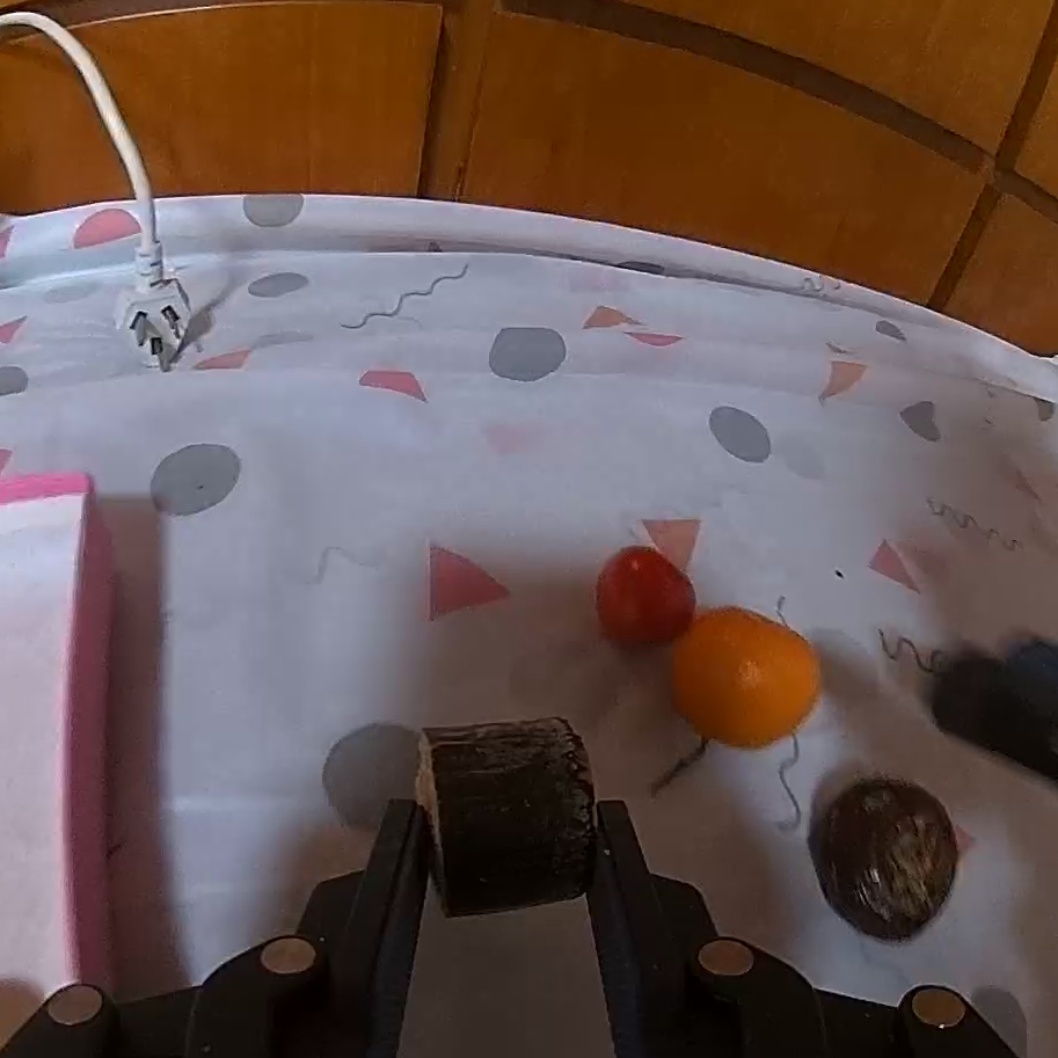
The estimated width of the dark fruit slice is 26mm.
Of the dark fruit slice and the pink box, the camera is farther from the pink box.
